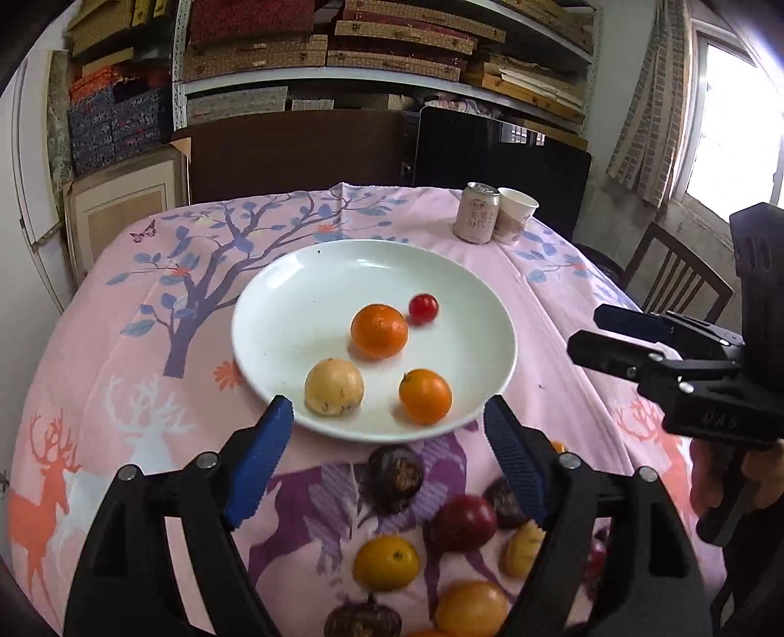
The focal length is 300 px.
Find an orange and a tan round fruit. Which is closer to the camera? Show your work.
Orange: at (379, 328), depth ≈ 23.8 cm
Tan round fruit: at (333, 383), depth ≈ 19.2 cm
Depths: 19.2 < 23.8
Answer: tan round fruit
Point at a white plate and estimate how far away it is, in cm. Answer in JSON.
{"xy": [295, 312], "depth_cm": 29.1}
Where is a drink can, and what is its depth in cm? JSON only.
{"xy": [477, 211], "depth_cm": 43.1}
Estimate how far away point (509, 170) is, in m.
1.12
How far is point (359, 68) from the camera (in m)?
0.82
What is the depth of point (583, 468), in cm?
6.5
